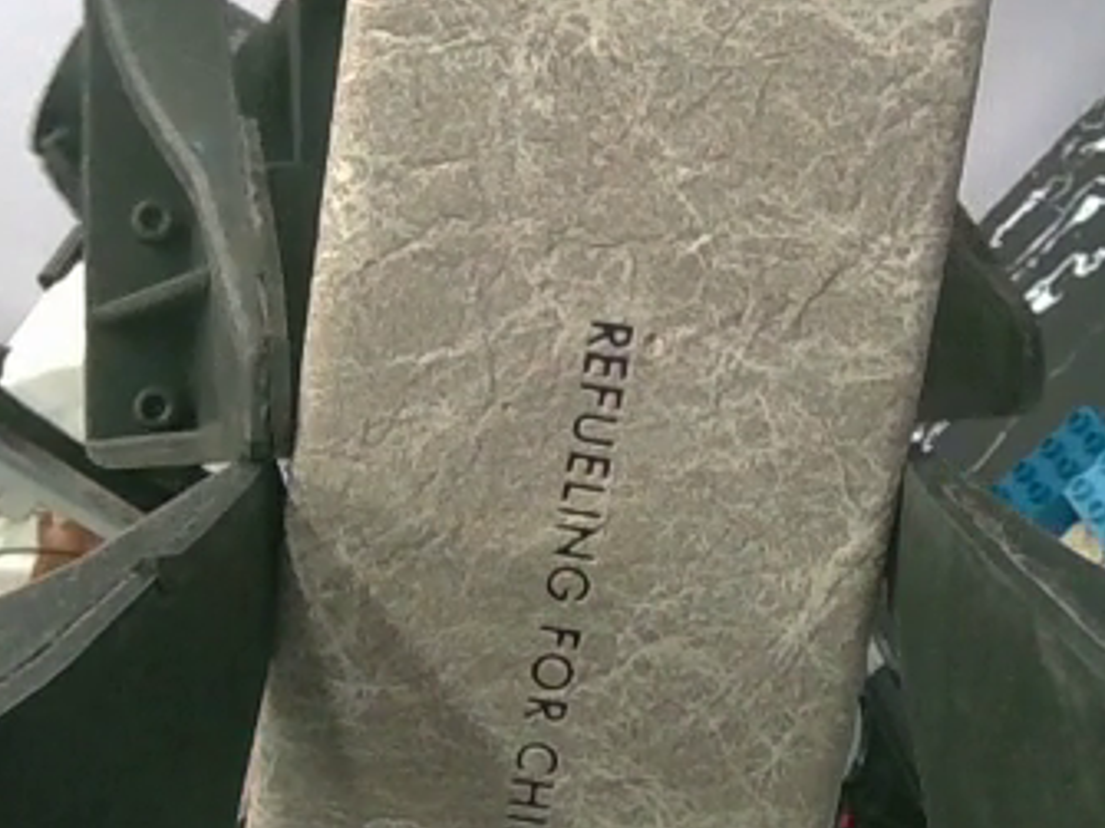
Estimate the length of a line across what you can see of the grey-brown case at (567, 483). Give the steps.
True span: about 6.3 cm
Endpoints: (298, 446), (886, 528)
Apparent span = sqrt((886 - 298)^2 + (528 - 446)^2) = 594 px
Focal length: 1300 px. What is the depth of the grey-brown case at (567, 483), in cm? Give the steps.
Distance from the camera = focal length * true span / apparent span = 1300 * 6.3 / 594 = 13.8 cm
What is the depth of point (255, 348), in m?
0.141
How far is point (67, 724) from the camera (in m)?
0.088
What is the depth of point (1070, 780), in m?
0.092
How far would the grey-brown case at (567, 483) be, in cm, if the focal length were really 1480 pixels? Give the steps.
Distance from the camera = focal length * true span / apparent span = 1480 * 6.3 / 594 = 15.7 cm
